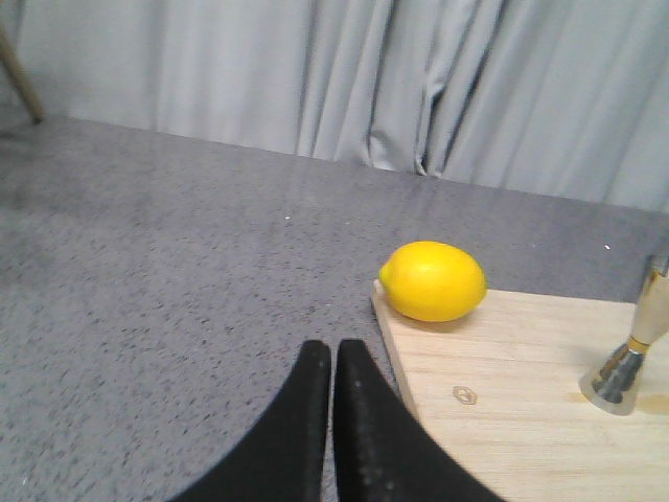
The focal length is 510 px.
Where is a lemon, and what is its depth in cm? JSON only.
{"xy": [433, 281], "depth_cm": 39.6}
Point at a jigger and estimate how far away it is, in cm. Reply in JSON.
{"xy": [609, 386], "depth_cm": 38.3}
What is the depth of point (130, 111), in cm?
70.3
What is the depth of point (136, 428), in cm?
31.0
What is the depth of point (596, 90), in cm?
77.5
